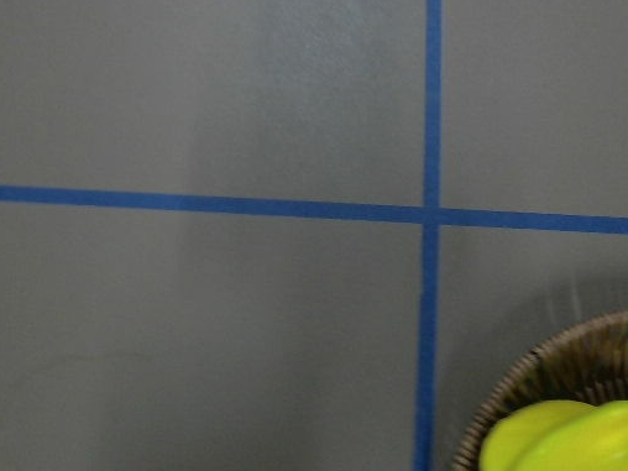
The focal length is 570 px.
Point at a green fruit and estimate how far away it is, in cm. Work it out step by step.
Position in the image: (518, 430)
Endpoints: (517, 410), (537, 438)
Span in pixels = √((537 - 517)² + (438 - 410)²) = 34 px
Physical span ≈ 1.6 cm
Depth = focal length × physical span / span in pixels = 570 × 1.6 / 34 = 26.8 cm
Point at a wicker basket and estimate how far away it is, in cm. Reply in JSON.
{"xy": [590, 362], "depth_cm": 30.1}
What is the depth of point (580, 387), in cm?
30.6
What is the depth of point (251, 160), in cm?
35.3
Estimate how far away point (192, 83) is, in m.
0.368
